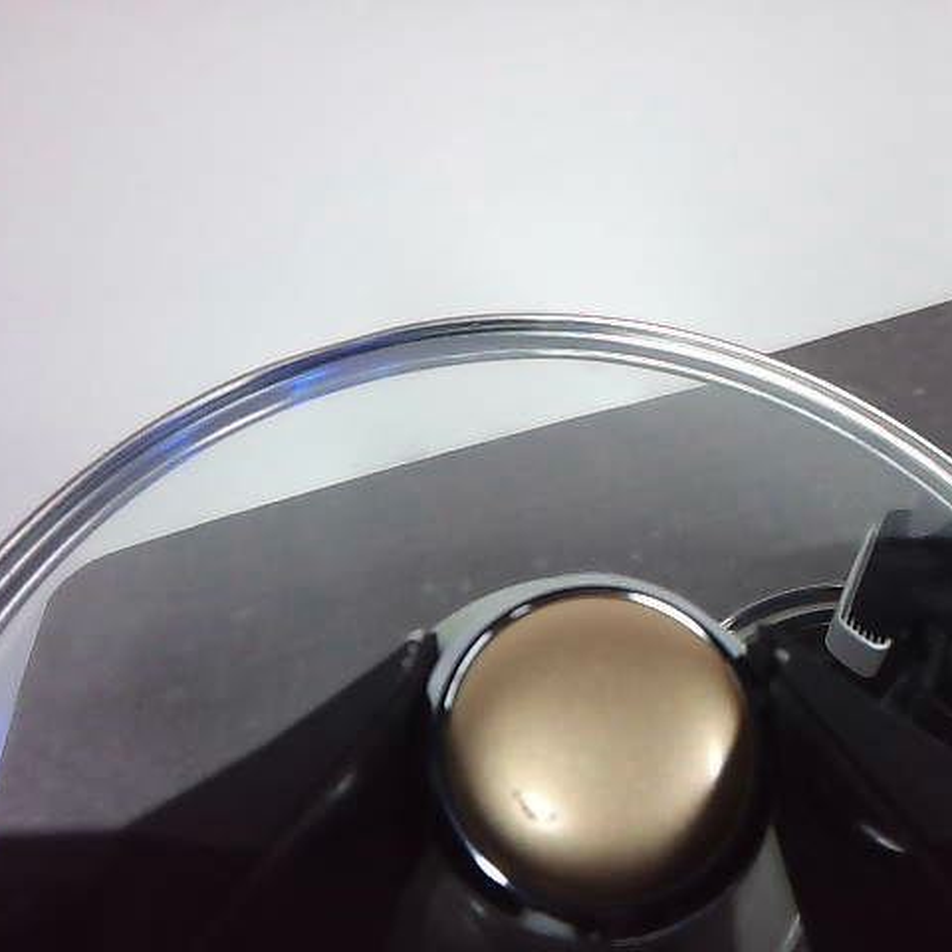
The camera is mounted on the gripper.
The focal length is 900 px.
Is the round knob at (599,752) inside 4 cm of the manipulator's finger tips? Answer in JSON.
Answer: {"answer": true}
